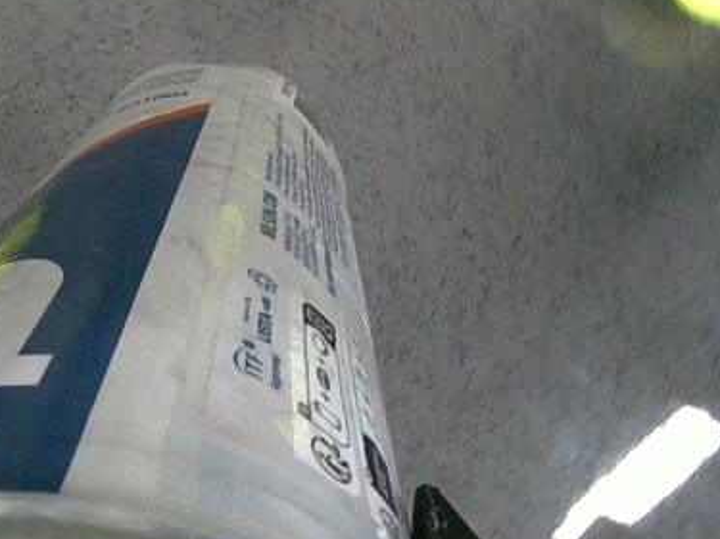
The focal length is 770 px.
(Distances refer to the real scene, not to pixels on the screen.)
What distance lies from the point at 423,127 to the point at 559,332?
12.1 cm

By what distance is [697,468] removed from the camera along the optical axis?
1.285 feet

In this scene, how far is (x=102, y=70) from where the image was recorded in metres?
0.36

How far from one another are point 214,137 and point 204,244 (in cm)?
4.3

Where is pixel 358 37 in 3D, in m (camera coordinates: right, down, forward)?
(-0.001, -0.110, 0.380)

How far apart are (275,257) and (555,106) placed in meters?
0.32

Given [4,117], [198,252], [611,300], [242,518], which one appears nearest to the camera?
[242,518]

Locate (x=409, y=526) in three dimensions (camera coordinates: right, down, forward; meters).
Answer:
(0.006, 0.029, 0.083)

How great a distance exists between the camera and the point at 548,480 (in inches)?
14.98

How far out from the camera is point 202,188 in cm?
11.2

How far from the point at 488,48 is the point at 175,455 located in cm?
35.4

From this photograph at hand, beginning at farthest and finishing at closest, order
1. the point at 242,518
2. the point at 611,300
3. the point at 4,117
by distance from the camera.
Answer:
the point at 611,300
the point at 4,117
the point at 242,518

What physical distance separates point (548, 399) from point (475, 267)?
2.99 inches

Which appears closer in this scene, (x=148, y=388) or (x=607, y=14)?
(x=148, y=388)

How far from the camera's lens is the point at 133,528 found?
58mm

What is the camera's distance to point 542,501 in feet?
1.25

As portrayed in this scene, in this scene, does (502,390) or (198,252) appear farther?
(502,390)

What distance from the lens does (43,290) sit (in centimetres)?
8.3

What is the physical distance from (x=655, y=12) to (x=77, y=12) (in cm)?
28.0

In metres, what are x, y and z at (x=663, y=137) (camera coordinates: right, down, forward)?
(0.151, -0.065, 0.398)

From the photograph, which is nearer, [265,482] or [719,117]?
[265,482]

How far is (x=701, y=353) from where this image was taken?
39.6cm

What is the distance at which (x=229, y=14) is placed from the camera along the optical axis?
0.37 metres
